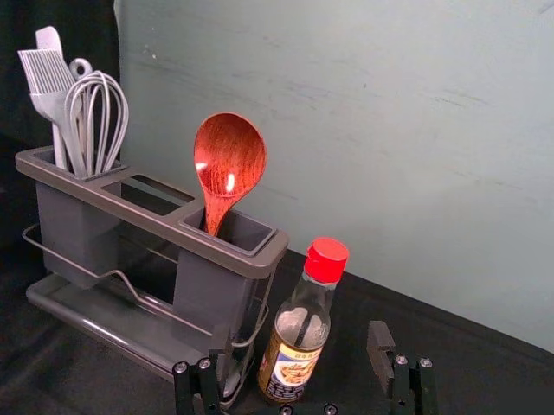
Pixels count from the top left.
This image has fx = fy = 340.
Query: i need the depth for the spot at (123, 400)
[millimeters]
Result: Approximately 290 mm.
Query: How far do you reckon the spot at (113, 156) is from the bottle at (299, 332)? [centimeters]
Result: Approximately 21.6 cm.
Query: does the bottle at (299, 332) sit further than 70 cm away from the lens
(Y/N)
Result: N.
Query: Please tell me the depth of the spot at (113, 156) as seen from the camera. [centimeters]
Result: Approximately 29.1 cm.
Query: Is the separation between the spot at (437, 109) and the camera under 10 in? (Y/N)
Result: N.
